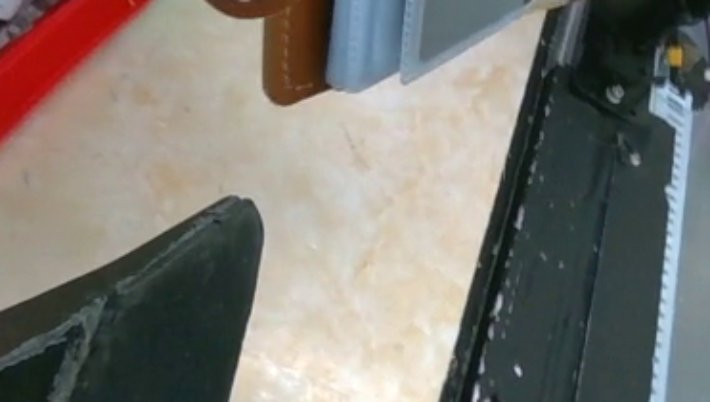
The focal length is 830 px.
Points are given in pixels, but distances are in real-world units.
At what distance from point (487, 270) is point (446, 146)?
82 mm

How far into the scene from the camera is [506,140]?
0.545 metres

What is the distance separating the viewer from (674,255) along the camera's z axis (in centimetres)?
56.0

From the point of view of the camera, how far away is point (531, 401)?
1.532 feet

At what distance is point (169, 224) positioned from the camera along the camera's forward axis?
42.9cm

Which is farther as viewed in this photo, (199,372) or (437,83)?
(437,83)

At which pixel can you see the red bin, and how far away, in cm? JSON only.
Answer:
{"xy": [56, 52], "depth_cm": 39.7}

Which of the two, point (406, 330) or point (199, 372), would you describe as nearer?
point (199, 372)

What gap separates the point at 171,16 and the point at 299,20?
1.161 ft

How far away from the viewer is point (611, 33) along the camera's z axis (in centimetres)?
61.2

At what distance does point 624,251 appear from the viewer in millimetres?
542

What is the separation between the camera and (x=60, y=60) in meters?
0.401

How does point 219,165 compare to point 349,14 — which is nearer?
point 349,14

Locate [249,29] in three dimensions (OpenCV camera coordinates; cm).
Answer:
(-6.0, -10.1, 49.5)

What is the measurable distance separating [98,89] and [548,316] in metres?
0.281

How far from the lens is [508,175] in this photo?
0.537 m

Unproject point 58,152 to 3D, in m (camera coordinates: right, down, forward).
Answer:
(-0.138, -0.024, 0.421)

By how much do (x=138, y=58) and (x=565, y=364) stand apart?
0.968 feet
